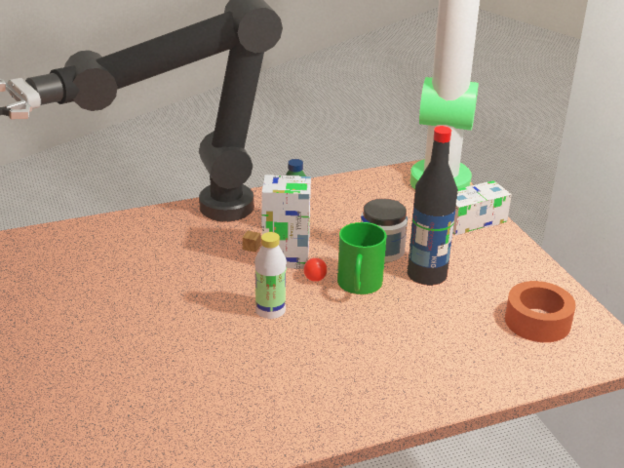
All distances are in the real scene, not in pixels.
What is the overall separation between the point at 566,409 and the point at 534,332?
3.269ft

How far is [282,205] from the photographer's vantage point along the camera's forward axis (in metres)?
1.680

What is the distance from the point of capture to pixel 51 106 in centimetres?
385.8

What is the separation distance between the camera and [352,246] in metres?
1.639

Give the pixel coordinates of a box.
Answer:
(481, 207)

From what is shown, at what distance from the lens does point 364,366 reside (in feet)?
4.999

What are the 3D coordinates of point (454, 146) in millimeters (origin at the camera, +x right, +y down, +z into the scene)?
(301, -184, 1953)

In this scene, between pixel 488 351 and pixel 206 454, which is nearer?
pixel 206 454

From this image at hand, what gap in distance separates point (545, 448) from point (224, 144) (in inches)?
51.64

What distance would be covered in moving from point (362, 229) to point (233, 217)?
1.006 feet

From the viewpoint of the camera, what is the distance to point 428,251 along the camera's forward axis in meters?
1.679

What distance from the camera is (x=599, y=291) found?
7.383ft

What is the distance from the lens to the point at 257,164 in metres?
3.856

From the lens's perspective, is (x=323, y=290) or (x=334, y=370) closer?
(x=334, y=370)

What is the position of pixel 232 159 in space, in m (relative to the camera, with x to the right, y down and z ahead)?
(-0.156, -0.147, 1.824)

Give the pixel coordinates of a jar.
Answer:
(389, 223)

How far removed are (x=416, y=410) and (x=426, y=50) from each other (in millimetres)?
3791

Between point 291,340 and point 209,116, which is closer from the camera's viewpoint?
point 291,340

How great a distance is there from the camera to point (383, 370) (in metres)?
1.515
